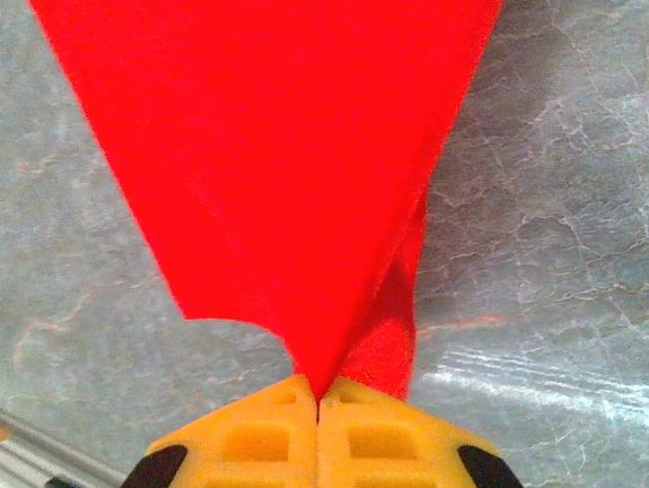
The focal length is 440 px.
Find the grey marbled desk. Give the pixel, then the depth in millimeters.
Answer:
(564, 189), 183 millimeters

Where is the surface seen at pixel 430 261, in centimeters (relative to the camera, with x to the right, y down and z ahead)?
(5.2, 0.8, 21.8)

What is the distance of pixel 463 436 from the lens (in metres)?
0.068

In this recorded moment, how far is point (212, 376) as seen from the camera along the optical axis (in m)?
0.313

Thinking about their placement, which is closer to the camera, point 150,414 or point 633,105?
point 633,105

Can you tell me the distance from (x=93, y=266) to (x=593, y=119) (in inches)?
14.00

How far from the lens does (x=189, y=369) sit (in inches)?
12.77

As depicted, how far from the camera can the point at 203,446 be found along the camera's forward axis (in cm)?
6.4

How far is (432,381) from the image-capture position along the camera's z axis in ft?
0.756

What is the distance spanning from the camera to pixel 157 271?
0.320m

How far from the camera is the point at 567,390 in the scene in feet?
0.653

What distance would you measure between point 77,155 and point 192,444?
0.341 meters

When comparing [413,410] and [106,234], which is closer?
[413,410]

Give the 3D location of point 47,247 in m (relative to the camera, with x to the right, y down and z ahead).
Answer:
(-0.246, 0.003, 0.387)

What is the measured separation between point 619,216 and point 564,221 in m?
0.019

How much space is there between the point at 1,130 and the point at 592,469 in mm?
495

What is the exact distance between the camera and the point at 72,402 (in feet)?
1.370

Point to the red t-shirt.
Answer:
(271, 132)

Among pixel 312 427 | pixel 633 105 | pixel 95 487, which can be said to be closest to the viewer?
pixel 312 427
